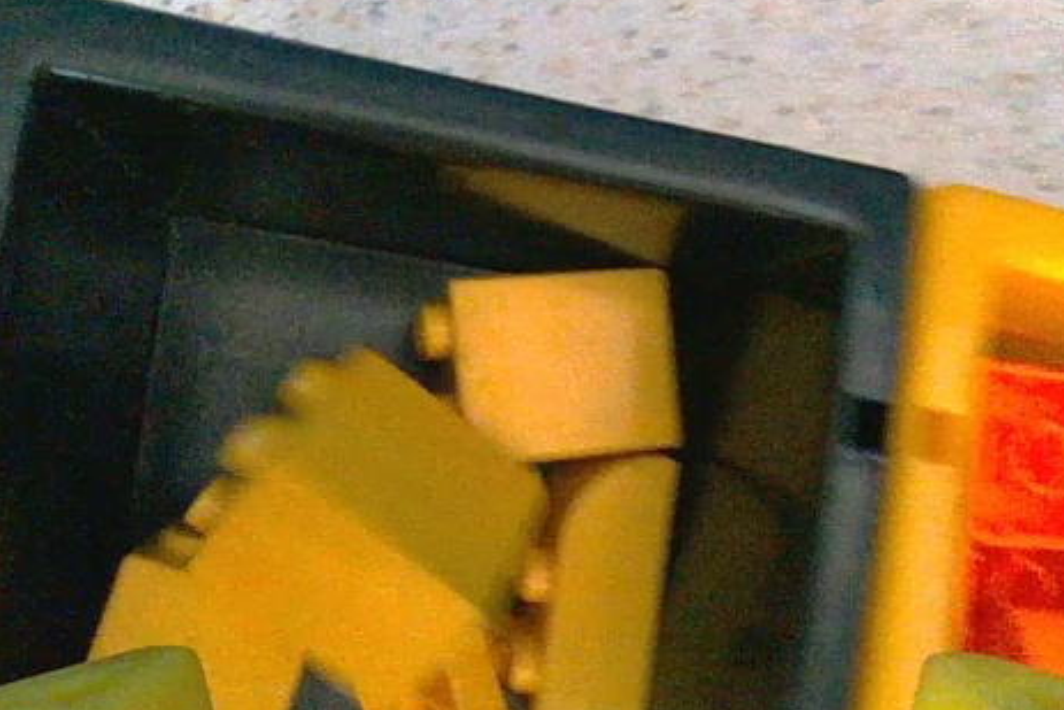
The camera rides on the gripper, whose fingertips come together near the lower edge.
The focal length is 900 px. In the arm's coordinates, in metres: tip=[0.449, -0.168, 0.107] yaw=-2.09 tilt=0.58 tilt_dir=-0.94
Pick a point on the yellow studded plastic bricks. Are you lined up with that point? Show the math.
Yellow studded plastic bricks: pixel (375, 554)
Spot straight below the gripper: (494, 617)
Error right in the picture ≈ -0.017 m
Error up in the picture ≈ 0.009 m
Picture right, in the arm's axes = (cos(yaw), sin(yaw)) = (cos(-2.09), sin(-2.09)) = (-0.496, -0.868)
Picture up, in the arm's axes = (-sin(yaw), cos(yaw)) = (0.868, -0.496)
Move = error right × picture right + error up × picture up = -0.017 × (-0.496, -0.868) + 0.009 × (0.868, -0.496) = (0.016, 0.010) m
Target = tip + move = (0.449, -0.168) + (0.016, 0.010) = (0.465, -0.158) m
Distance to move = √(0.016² + 0.010²) = 0.019 m
Lined up (within 0.02 m)? 0.019 < 0.02, so yes
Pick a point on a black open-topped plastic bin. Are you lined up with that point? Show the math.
Black open-topped plastic bin: pixel (435, 141)
Spot straight below the gripper: (494, 617)
Error right in the picture ≈ -0.012 m
Error up in the picture ≈ 0.061 m
Picture right, in the arm's axes = (cos(yaw), sin(yaw)) = (cos(-2.09), sin(-2.09)) = (-0.496, -0.868)
Picture up, in the arm's axes = (-sin(yaw), cos(yaw)) = (0.868, -0.496)
Move = error right × picture right + error up × picture up = -0.012 × (-0.496, -0.868) + 0.061 × (0.868, -0.496) = (0.059, -0.020) m
Target = tip + move = (0.449, -0.168) + (0.059, -0.020) = (0.508, -0.188) m
Distance to move = √(0.059² + (-0.020)²) = 0.062 m
Lined up (within 0.02 m)? 0.062 ≥ 0.02, so no
